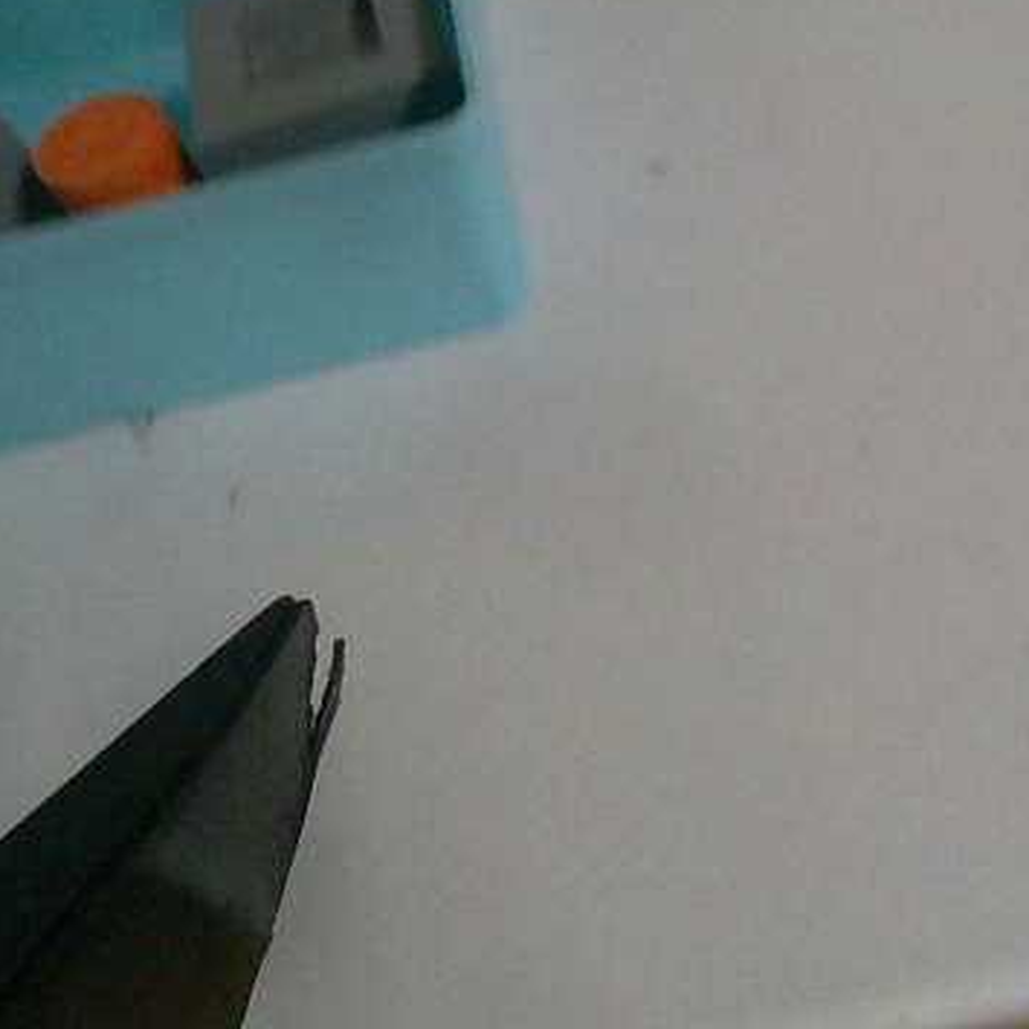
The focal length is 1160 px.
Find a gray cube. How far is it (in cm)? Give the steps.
Position in the image: (311, 56)
Edges: (191, 99), (432, 16)
Size in pixels = √((432 − 191)² + (99 − 16)²) = 255 px
Real size ≈ 8.7 cm
Distance = focal length × real size ÷ size in pixels = 1160 × 8.7 ÷ 255 = 39.6 cm
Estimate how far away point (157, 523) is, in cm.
39.8
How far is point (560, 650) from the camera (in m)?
0.352
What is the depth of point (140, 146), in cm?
38.7
